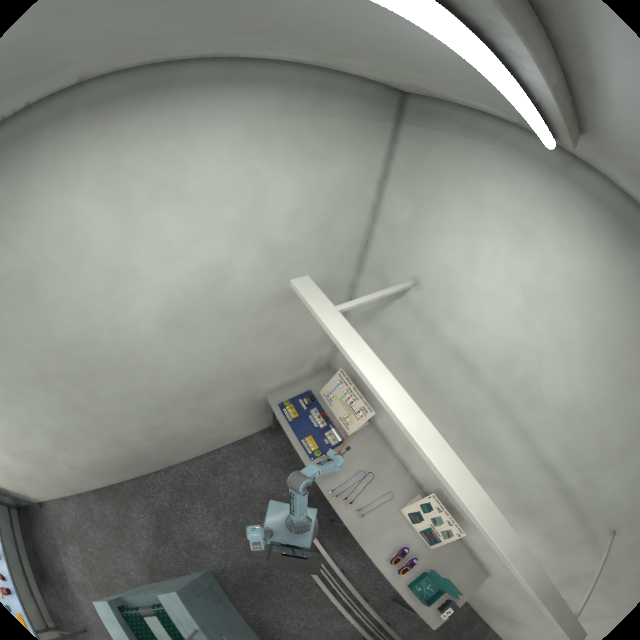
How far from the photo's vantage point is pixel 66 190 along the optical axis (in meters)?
0.41

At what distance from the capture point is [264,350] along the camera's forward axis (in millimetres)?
1503

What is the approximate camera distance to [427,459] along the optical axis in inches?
22.77

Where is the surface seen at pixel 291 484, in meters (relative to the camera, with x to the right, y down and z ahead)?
(-0.136, 0.786, 1.051)

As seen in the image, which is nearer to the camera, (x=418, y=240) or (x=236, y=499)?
(x=418, y=240)

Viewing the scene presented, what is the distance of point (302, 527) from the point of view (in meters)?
1.12

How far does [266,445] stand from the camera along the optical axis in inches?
92.70

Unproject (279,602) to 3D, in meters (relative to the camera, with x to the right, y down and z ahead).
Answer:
(-0.358, 2.499, 1.253)

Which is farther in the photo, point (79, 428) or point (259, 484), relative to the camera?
point (259, 484)

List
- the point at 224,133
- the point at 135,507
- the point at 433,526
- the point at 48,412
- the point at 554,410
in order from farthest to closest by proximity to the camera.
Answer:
the point at 135,507, the point at 433,526, the point at 48,412, the point at 554,410, the point at 224,133

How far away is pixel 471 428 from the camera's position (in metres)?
1.03

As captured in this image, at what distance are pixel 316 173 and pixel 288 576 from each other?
291.9cm

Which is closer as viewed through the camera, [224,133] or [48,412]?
[224,133]

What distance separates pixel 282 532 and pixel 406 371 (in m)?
1.29

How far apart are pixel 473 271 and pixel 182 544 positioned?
2.98 meters

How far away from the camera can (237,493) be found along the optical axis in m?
1.97

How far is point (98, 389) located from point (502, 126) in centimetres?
202.1

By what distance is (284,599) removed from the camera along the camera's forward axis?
50.51 inches

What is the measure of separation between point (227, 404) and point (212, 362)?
0.56 meters

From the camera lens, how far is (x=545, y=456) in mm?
668

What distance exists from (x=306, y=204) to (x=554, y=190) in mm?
900

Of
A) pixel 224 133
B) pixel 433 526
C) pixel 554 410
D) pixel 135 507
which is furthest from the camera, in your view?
pixel 135 507

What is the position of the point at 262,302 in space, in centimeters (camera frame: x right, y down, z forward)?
(-27.7, -8.4, 121.6)
